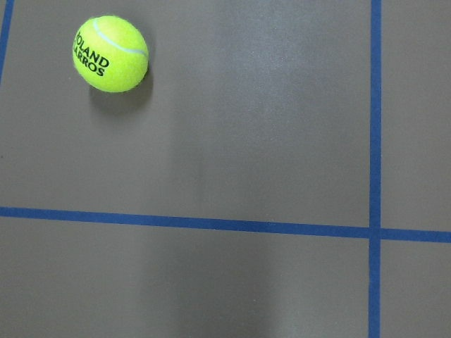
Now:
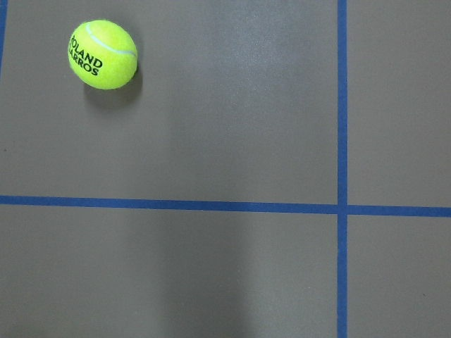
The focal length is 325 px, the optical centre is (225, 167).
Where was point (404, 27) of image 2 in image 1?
[446, 29]
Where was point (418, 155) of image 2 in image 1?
out of view
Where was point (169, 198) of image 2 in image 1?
[178, 215]
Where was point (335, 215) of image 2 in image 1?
[367, 240]
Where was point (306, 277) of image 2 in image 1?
[333, 310]
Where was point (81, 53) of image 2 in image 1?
[86, 50]
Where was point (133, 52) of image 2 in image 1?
[143, 51]
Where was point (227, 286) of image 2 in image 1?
[242, 317]
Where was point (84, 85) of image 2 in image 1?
[89, 88]
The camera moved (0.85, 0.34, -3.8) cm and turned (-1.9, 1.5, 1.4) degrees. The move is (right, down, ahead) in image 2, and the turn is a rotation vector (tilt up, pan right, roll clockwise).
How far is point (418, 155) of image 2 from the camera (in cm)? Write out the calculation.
Same point in image 1: out of view, so can't triangulate
Depth ≈ 34.5 cm
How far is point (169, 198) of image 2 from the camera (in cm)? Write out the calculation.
Same point in image 1: (178, 215)
Lens distortion: small
With the camera's turn undone = (178, 215) rotated by (1.9, -1.5, -1.4) degrees = (171, 205)
Parallax in y = 205 - 198 = 7 px, too small to triangulate
Depth ≈ 36.1 cm
